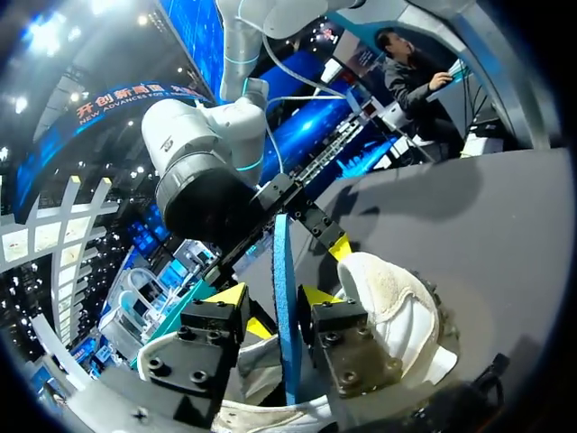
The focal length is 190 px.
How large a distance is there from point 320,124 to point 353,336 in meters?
2.354

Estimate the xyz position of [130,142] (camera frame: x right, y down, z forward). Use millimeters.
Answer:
(-3931, -1910, 3503)

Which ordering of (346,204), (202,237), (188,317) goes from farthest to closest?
(346,204) → (202,237) → (188,317)

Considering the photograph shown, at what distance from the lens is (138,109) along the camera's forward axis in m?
2.862

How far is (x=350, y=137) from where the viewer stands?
2226mm

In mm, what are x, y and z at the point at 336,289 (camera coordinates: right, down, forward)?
(86, 115, 275)

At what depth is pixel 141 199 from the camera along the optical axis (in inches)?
221.21

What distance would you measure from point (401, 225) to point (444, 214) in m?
0.079

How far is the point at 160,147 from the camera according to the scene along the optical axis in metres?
0.188

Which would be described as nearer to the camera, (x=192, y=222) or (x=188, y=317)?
(x=188, y=317)

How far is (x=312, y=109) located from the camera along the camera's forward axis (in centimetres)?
204.7

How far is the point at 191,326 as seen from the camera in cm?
7.1

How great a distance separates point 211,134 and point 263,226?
4.83 inches

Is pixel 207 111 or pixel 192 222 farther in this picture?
pixel 207 111

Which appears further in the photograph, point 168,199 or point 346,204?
point 346,204

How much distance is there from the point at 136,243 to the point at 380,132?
7.628m

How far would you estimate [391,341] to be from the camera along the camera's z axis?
0.066 m

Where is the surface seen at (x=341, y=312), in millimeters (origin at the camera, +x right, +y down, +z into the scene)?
(27, 45, 77)

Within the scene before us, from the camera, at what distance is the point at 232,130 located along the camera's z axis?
271mm

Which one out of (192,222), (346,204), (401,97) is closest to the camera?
(192,222)

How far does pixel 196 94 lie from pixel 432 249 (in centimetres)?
568.6

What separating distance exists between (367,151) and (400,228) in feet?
7.269

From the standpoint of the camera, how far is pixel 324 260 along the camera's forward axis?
1.268 feet
